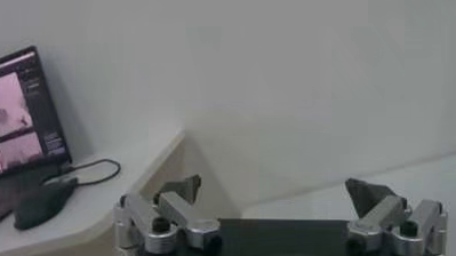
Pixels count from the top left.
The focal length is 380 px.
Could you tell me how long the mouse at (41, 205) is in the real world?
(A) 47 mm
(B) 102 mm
B
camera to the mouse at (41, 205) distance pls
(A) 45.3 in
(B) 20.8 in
B
